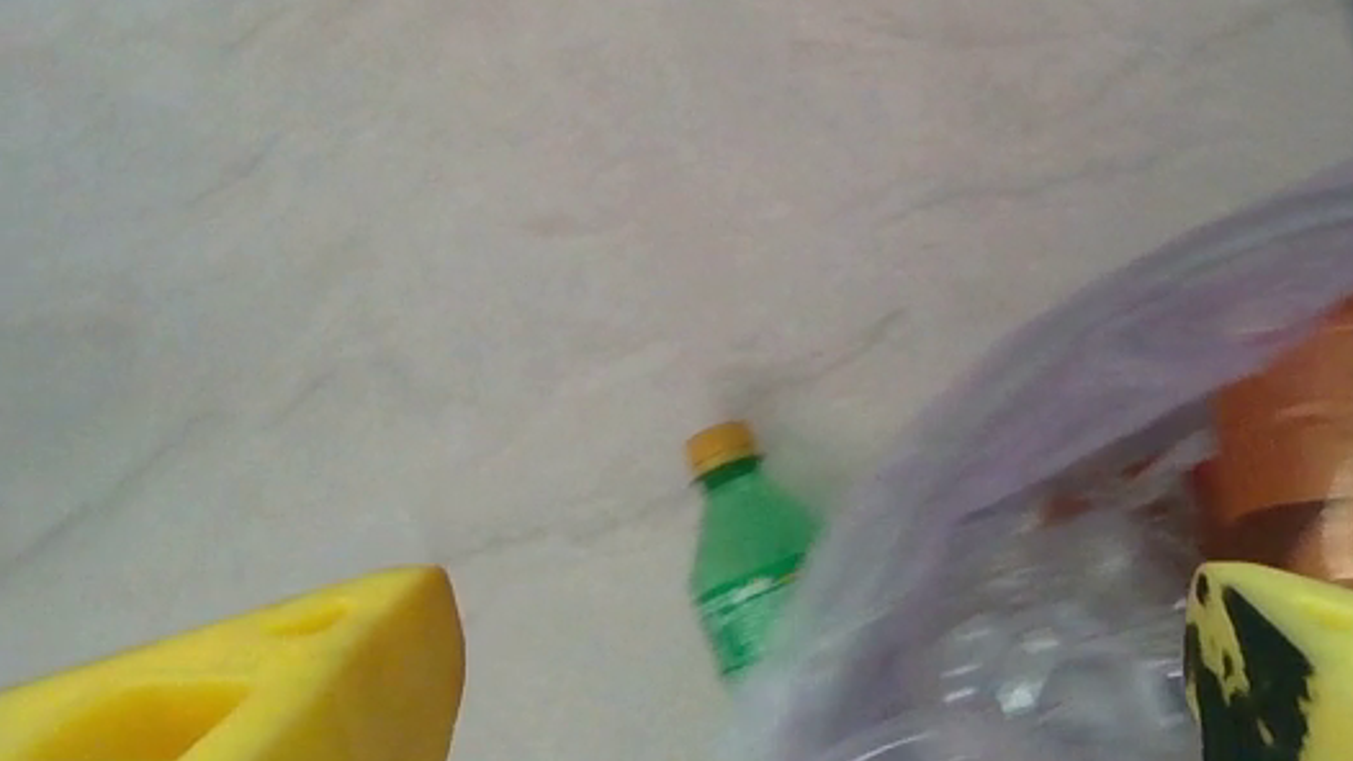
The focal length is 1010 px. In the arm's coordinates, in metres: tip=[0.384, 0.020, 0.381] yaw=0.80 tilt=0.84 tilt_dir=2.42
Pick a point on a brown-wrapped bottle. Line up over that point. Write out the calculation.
Brown-wrapped bottle: pixel (1331, 440)
Where the gripper would land: (847, 626)
Offset right in the image ≈ 0.092 m
Offset up in the image ≈ 0.033 m
Image right, in the arm's axes = (cos(yaw), sin(yaw)) = (cos(0.80), sin(0.80)) = (0.697, 0.717)
Image up, in the arm's axes = (-sin(yaw), cos(yaw)) = (-0.717, 0.697)
Move = offset right · image right + offset up · image up = 0.092 · (0.697, 0.717) + 0.033 · (-0.717, 0.697) = (0.040, 0.089) m
Target = tip + move = (0.384, 0.020) + (0.040, 0.089) = (0.424, 0.109) m
Distance to move = √(0.040² + 0.089²) = 0.098 m
Already lined up (within 0.02 m)? 0.098 ≥ 0.02, so no
